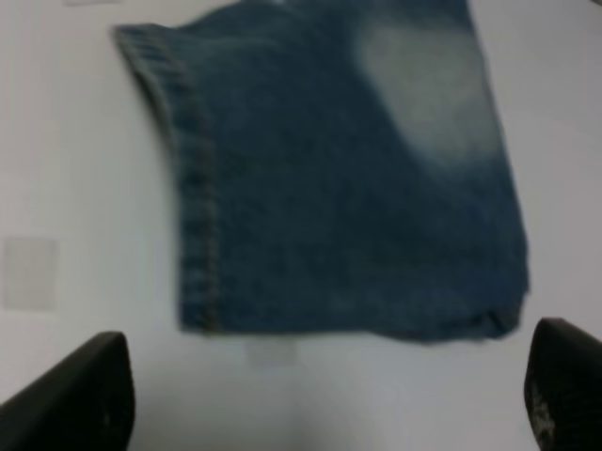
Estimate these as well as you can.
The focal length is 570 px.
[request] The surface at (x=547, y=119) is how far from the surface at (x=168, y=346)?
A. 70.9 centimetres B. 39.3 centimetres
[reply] B
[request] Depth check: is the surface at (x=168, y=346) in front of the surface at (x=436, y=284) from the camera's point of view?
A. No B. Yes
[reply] B
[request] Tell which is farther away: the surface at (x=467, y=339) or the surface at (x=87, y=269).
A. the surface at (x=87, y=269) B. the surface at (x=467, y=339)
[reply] B
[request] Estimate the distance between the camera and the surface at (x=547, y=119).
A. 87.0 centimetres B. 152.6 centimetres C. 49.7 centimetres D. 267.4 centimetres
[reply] C
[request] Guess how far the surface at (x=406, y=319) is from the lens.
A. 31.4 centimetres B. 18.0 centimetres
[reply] A
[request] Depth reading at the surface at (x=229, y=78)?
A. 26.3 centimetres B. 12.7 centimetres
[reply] A
